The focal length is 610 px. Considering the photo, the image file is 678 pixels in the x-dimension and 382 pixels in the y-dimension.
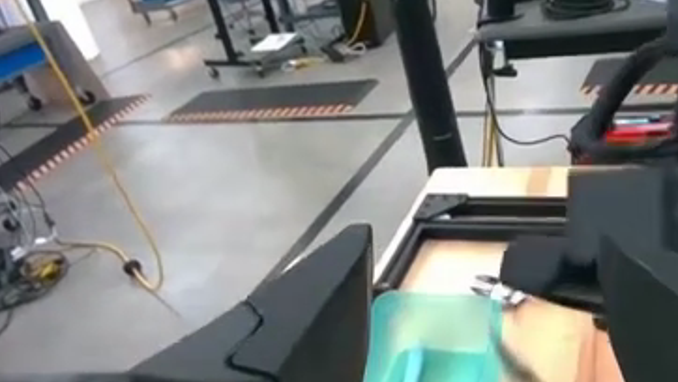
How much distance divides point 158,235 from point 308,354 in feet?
9.59

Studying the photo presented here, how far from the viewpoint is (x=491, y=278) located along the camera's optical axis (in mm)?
659

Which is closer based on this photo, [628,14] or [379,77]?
[628,14]

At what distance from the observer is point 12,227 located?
126.71 inches

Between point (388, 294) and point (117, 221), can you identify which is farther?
point (117, 221)

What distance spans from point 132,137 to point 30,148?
720 mm

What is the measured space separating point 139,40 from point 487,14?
5.56 meters

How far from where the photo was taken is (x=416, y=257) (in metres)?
0.76

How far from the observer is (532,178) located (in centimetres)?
82.0

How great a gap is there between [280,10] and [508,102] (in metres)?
2.59

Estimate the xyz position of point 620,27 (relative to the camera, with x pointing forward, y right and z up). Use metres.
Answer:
(0.892, 0.445, 0.259)

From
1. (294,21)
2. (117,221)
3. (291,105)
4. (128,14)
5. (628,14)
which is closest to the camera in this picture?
(628,14)

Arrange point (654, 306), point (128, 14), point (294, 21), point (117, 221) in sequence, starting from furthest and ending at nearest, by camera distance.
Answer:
point (128, 14), point (294, 21), point (117, 221), point (654, 306)

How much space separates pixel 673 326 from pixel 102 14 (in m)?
6.69

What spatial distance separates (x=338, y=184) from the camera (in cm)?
283.3

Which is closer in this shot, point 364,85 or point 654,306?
point 654,306

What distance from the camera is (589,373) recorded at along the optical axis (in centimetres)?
53.2

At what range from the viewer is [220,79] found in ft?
15.53

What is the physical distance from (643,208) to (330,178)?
2727mm

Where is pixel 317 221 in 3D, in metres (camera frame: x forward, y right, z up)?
(2.594, -0.080, -0.125)

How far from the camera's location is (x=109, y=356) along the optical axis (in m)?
2.21

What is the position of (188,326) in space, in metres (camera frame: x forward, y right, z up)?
(2.224, -0.505, -0.461)

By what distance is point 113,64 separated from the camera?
5651 mm
